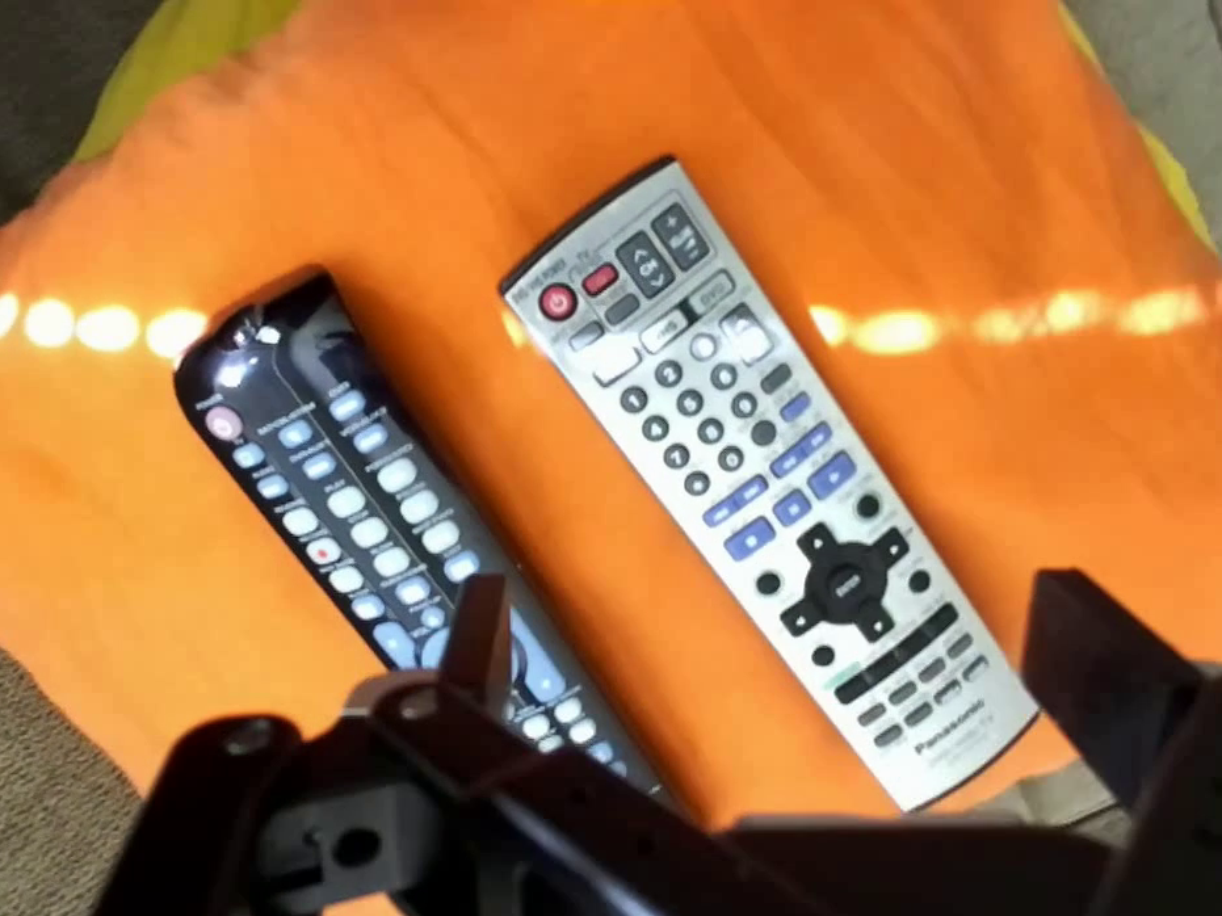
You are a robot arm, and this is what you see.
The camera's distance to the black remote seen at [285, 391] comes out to 21.6 centimeters.
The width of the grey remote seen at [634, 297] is 4.9 centimeters.
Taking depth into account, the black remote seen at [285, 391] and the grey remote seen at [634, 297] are 8.3 centimeters apart.
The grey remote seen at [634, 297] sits 22.5 centimeters from the camera.
